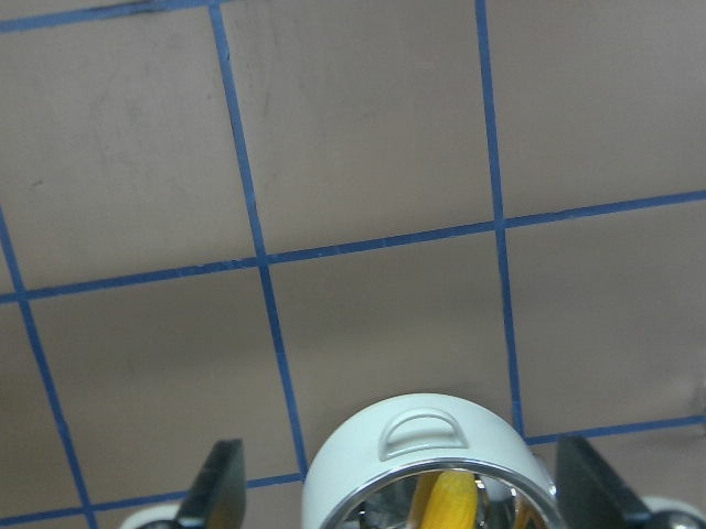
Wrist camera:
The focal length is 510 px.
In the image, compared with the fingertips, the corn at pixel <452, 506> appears lower.
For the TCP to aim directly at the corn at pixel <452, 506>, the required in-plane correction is 76 mm right and 194 mm down.
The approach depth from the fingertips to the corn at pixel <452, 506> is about 288 mm.
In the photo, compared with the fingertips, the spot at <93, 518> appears lower.
